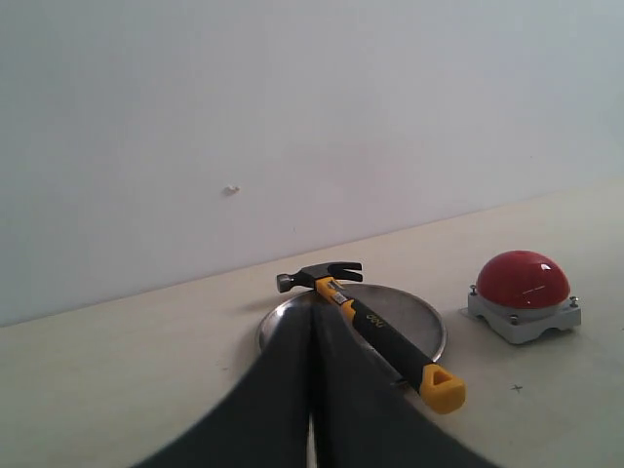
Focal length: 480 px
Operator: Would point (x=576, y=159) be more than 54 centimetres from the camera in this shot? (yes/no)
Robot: yes
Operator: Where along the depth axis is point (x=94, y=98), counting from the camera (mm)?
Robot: I'd say 591 millimetres.
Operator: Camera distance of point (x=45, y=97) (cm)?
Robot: 57.3 centimetres, roughly.
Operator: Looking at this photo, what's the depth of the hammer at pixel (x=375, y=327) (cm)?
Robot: Close to 41.7 centimetres.
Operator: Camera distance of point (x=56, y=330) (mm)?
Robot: I'd estimate 609 millimetres.
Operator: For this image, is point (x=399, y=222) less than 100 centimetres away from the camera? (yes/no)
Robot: yes
